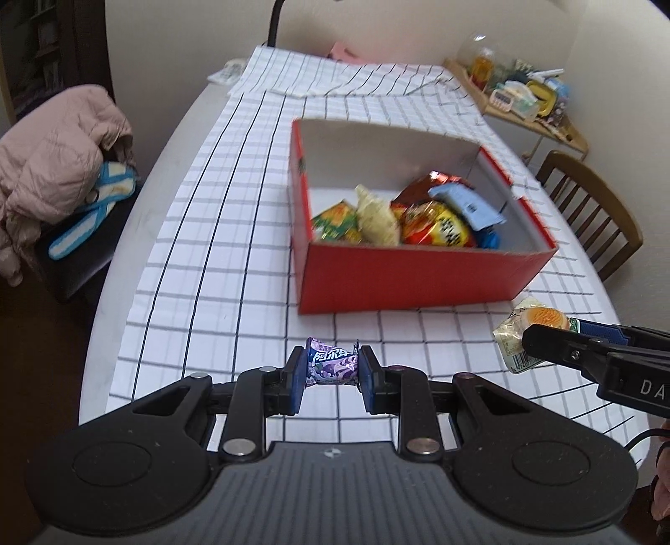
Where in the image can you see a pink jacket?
(50, 167)

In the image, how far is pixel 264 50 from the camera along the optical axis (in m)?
0.722

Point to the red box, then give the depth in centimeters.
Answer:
[418,276], 27.9 centimeters

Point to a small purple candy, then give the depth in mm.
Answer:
(331, 366), 140 mm

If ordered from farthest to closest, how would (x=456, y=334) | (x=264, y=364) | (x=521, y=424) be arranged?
1. (x=456, y=334)
2. (x=264, y=364)
3. (x=521, y=424)

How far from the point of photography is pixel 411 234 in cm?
36.7

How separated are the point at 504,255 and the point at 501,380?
0.468ft

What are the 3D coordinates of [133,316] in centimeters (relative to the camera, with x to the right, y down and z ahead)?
(-20.7, 3.9, 28.0)

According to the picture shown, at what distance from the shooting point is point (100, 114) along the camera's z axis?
2.259 ft

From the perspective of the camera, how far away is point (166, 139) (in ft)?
3.504

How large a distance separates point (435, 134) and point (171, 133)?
1.107 metres

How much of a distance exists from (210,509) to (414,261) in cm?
24.1

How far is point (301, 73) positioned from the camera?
0.742 meters

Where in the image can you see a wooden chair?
(586, 201)

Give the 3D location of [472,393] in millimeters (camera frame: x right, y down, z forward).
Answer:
(42, 34, 82)

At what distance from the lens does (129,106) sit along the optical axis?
913 millimetres

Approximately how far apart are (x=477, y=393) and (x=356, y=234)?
0.285m

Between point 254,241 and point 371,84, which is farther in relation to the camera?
point 371,84

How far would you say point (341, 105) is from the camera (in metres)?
0.650

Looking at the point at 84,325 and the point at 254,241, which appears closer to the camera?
the point at 254,241

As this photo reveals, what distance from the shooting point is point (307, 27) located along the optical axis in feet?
2.684
